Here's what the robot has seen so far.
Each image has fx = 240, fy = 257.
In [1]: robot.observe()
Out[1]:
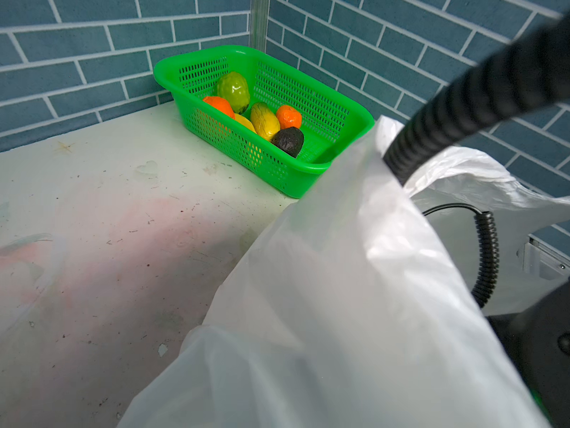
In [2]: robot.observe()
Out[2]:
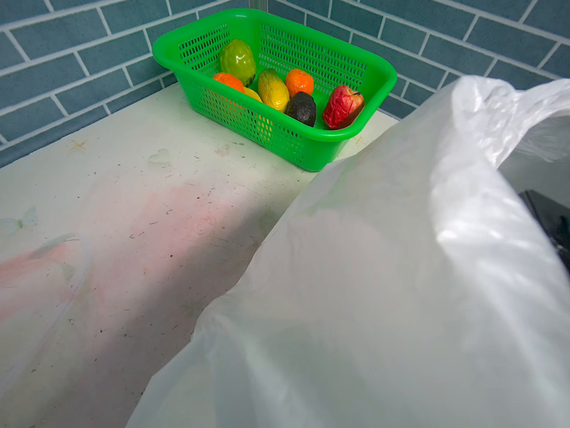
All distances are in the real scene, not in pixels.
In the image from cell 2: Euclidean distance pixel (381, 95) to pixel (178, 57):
14 inches
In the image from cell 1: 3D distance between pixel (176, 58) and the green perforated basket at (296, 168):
13 inches
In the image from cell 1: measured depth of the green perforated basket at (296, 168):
14 inches
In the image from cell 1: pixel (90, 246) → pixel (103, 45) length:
14 inches
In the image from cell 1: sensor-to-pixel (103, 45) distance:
18 inches
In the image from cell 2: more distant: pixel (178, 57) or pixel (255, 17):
pixel (255, 17)
